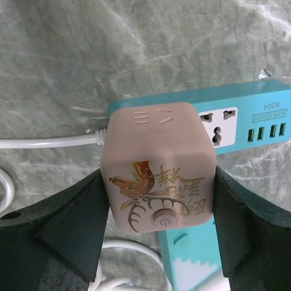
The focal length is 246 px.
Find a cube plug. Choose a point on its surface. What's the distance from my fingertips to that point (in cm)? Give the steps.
Where the fingertips would meet: at (160, 170), depth ≈ 14.9 cm
Cube plug: at (158, 172), depth ≈ 11.7 cm
Ahead = object depth - fingertip depth = 11.7 - 14.9 = -3.2 cm
Right of the fingertips ≈ 0.0 cm
Down from the fingertips ≈ -0.3 cm
Total distance = √(ahead² + right² + down²) = √((-3.2)² + 0.0² + (-0.3)²) = 3.2 cm
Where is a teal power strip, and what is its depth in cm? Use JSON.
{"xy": [258, 110], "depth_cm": 19.7}
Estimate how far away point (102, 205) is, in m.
0.12
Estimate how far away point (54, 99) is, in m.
0.18
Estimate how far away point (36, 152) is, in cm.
19.3
